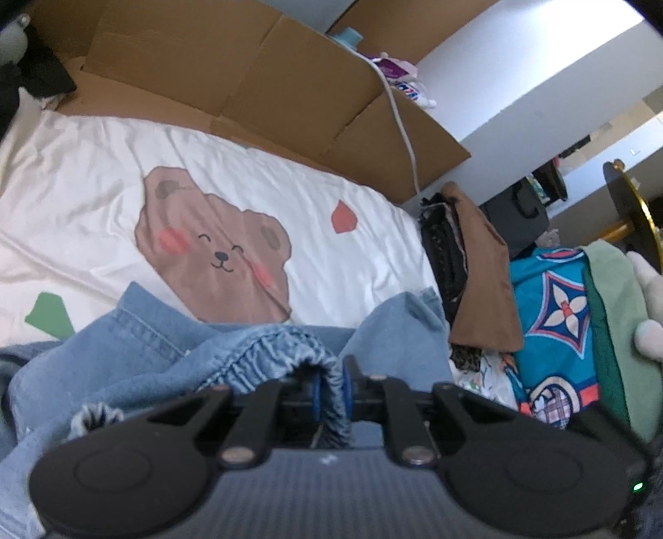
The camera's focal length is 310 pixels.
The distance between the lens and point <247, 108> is 448 mm.
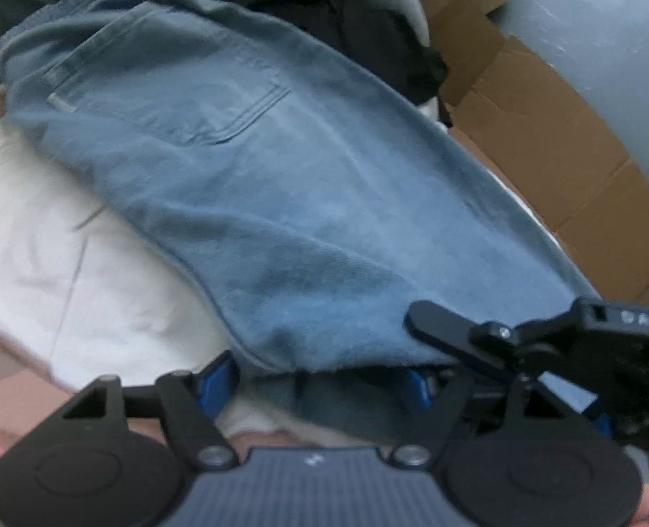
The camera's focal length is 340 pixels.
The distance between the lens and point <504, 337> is 105 mm.
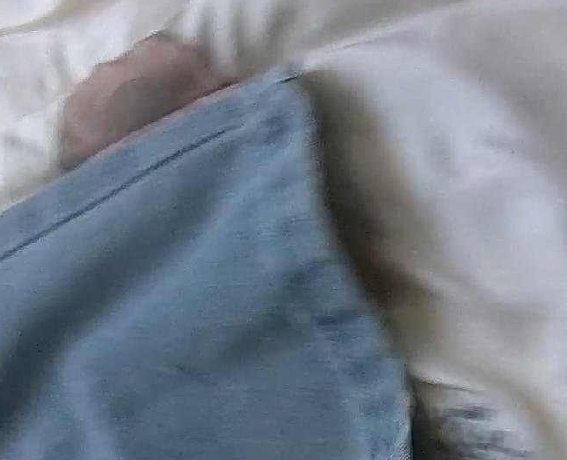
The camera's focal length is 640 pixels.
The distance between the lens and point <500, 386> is 175 mm.
